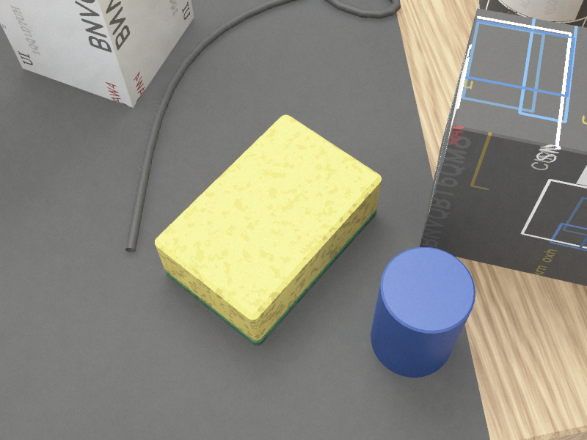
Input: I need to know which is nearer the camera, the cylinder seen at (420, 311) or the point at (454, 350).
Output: the cylinder seen at (420, 311)
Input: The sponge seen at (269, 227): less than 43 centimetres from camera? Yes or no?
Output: yes
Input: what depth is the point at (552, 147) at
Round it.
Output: 28 centimetres
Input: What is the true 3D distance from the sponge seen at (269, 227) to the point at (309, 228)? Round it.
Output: 2 centimetres
